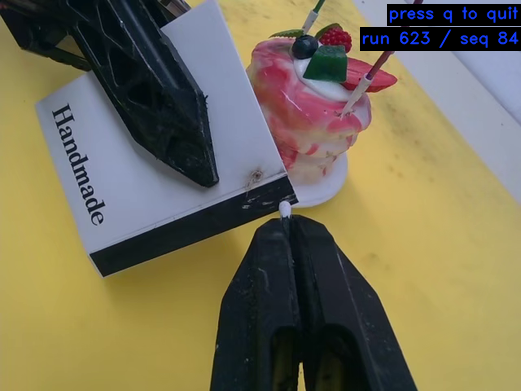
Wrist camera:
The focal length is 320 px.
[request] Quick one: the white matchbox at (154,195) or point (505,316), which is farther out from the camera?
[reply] Point (505,316)
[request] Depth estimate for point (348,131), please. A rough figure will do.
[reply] 7 inches
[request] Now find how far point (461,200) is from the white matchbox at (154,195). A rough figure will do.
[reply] 12 inches
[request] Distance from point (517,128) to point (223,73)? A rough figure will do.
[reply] 23 inches
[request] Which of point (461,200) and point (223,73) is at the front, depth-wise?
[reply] Point (223,73)
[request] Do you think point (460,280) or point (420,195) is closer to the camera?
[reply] Point (460,280)
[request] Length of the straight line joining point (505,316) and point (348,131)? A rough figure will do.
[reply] 8 inches
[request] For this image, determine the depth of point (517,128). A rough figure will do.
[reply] 20 inches
